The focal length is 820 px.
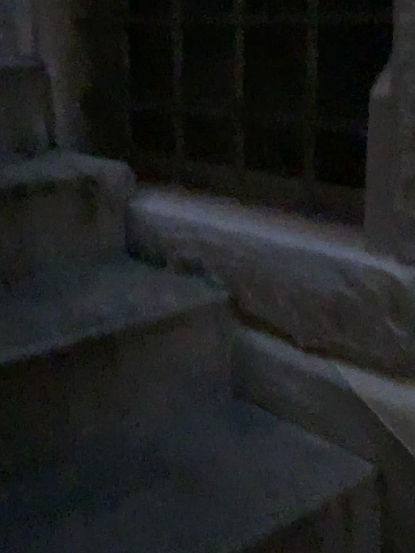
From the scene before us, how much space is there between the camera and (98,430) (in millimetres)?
1241

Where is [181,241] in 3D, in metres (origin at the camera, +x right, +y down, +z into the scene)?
(-0.04, -0.06, 1.44)

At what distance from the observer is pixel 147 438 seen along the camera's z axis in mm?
1240

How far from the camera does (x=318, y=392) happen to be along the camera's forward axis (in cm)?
124

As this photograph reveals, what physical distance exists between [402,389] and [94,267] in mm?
586

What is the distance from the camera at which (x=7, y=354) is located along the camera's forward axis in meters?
1.12

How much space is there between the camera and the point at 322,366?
1.24 m

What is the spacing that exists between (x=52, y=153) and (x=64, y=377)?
53 cm

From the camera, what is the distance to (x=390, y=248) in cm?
112

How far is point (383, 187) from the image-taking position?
1.11 meters

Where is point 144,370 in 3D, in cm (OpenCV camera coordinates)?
(-10, 14, 128)

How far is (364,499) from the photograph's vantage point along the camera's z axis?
3.88 feet

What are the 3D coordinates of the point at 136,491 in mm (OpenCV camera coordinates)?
(-94, 285, 1105)

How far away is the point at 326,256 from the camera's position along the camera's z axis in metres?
1.18
